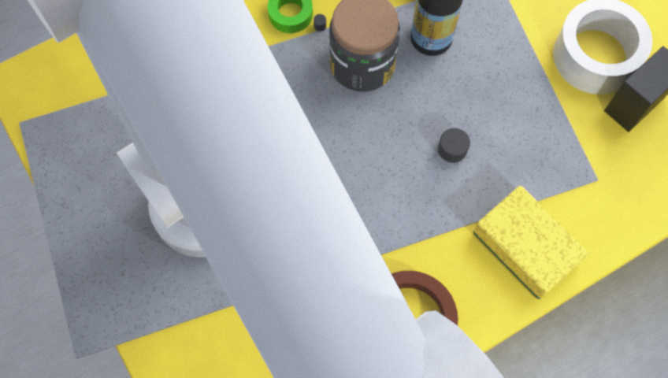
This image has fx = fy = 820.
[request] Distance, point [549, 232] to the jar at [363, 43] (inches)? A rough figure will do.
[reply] 12 inches.
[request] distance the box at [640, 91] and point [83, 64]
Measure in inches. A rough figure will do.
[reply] 26 inches.
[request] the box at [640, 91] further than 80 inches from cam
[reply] No.
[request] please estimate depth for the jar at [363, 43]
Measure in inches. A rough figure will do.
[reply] 36 inches.
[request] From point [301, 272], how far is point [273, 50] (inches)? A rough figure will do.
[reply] 29 inches.
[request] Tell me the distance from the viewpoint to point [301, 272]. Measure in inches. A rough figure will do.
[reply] 13 inches.
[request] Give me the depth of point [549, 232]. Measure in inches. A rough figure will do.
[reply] 36 inches.
